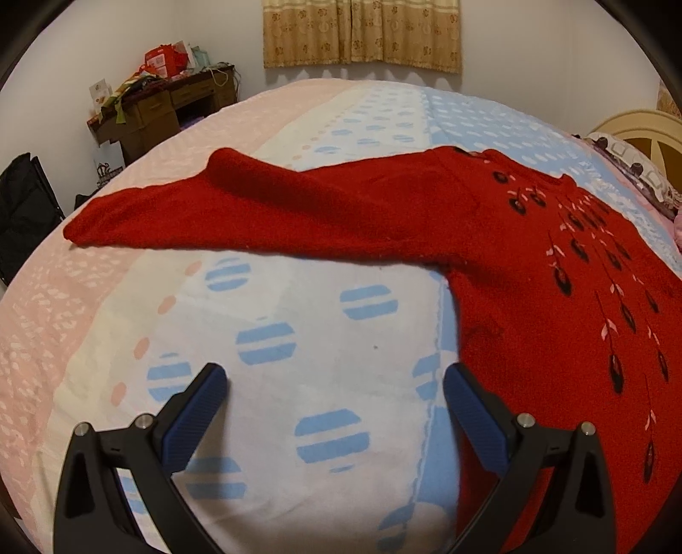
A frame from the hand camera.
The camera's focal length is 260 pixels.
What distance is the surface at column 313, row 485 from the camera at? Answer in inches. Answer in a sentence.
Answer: Looking through the camera, the surface at column 313, row 485 is about 3.2 in away.
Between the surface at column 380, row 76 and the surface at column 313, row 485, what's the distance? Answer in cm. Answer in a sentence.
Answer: The distance separating the surface at column 380, row 76 and the surface at column 313, row 485 is roughly 211.6 cm.
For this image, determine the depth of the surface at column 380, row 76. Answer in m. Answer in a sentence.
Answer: From the viewpoint of this photo, the surface at column 380, row 76 is 1.401 m away.
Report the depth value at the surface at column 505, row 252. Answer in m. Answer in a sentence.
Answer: Relative to the camera, the surface at column 505, row 252 sits at a depth of 0.144 m.
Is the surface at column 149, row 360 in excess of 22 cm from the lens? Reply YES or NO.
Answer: NO
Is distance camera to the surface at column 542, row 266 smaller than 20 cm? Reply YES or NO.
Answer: YES
